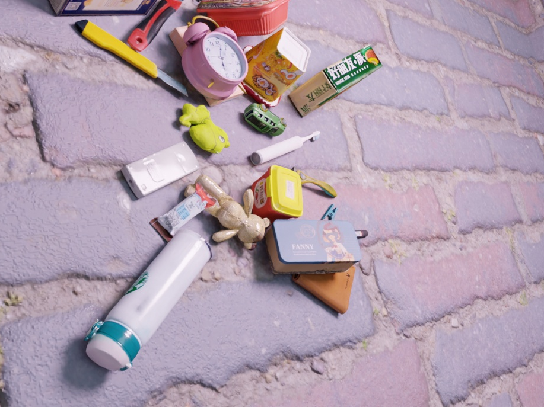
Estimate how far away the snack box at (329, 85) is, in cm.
123.3
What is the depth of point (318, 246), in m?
0.954
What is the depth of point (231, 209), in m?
0.887
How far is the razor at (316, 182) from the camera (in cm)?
112.3
